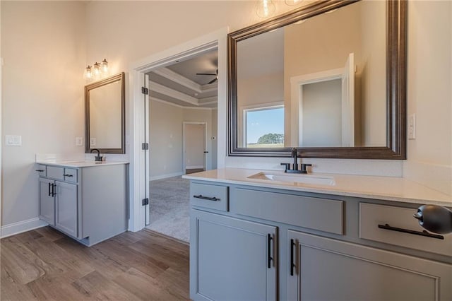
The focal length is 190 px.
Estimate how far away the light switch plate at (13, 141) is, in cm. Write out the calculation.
Opposite edges: (5, 140), (21, 140)
Actual size ≈ 20.7 cm
Apparent size = 21 − 5 = 16 px
Depth = focal length × actual size ÷ apparent size = 190 × 20.7 ÷ 16 = 245.8 cm
